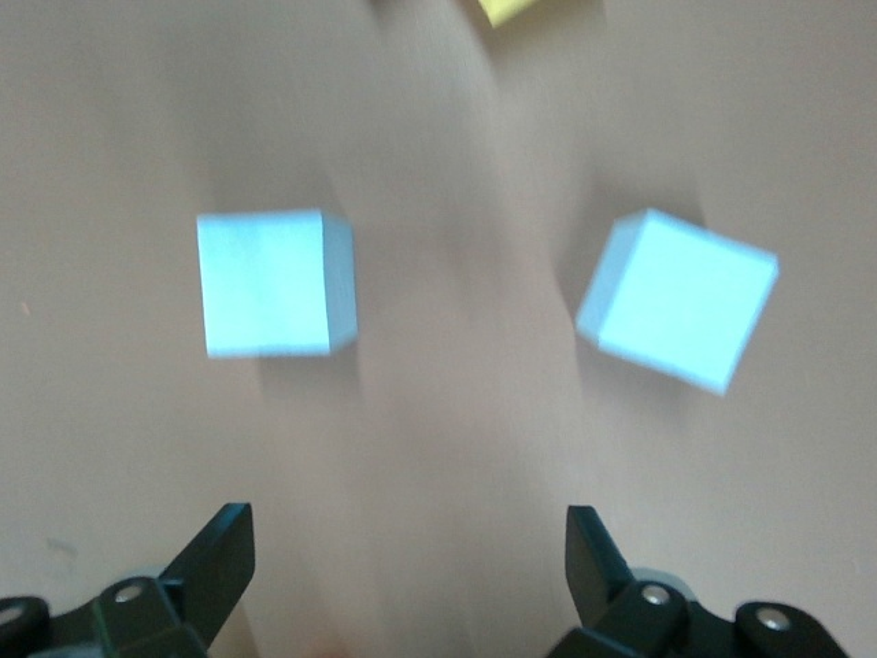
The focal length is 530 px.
The distance from the fingertips to the light blue block near column 677, row 294 is 15.1 cm.
